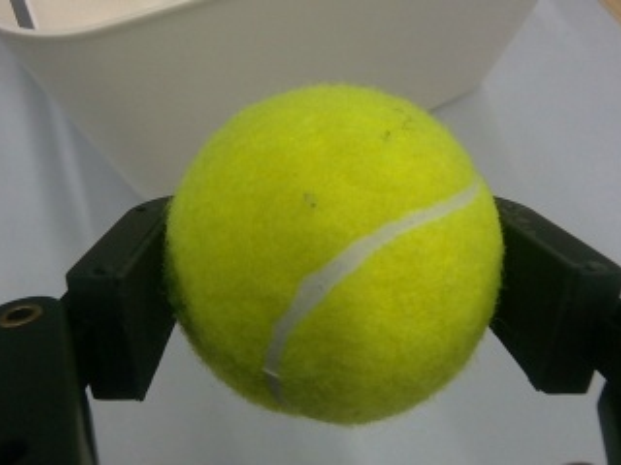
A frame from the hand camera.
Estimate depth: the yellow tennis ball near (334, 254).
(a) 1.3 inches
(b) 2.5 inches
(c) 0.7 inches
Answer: b
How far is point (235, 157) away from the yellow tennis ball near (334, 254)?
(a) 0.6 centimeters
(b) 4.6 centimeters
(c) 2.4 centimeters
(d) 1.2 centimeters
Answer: c
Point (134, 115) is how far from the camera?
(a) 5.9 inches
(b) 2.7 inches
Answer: a
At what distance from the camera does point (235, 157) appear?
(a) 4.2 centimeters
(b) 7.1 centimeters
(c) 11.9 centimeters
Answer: b
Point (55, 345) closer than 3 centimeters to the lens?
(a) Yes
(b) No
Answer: b
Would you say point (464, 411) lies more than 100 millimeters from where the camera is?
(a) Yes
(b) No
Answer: a
